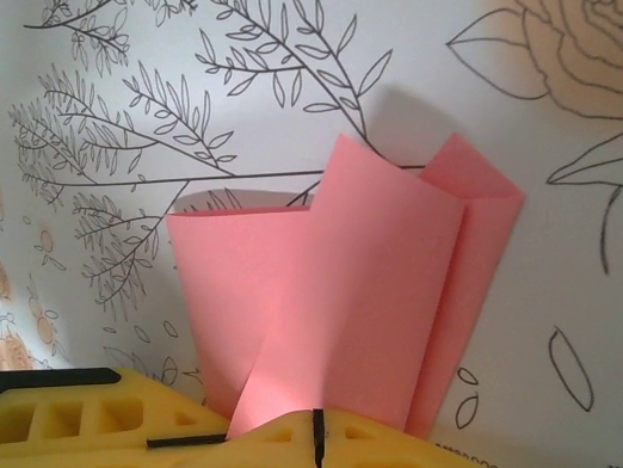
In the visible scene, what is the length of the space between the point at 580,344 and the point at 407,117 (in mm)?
43

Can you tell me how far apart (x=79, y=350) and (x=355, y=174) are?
0.137 metres

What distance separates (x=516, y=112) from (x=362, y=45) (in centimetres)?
2.8

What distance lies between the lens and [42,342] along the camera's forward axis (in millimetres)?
187

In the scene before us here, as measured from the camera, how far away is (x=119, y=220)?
5.25 inches

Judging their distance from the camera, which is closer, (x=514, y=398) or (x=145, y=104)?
(x=514, y=398)

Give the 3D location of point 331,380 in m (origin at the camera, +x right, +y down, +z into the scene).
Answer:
(0.004, 0.029, 0.092)

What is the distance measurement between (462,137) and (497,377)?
0.039m

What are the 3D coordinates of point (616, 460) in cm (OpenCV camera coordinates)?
(4.6, 3.4, 6.7)

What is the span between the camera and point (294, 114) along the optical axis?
0.294 ft

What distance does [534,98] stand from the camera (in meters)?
0.065

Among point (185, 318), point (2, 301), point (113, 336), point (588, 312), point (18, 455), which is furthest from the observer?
point (2, 301)

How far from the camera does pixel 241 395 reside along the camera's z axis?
0.111 meters

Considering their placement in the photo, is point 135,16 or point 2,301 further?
point 2,301

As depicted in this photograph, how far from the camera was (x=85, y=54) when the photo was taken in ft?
0.416

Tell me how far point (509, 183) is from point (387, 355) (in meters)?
0.037

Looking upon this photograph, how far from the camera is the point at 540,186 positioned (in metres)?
0.066

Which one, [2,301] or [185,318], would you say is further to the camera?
[2,301]

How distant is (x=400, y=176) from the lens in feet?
0.252

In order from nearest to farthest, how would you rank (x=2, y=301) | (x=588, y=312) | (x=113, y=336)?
1. (x=588, y=312)
2. (x=113, y=336)
3. (x=2, y=301)

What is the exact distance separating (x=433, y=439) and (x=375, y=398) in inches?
0.52

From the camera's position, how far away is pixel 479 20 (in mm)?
67

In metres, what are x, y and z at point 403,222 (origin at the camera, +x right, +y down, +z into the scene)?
(0.015, -0.002, 0.078)
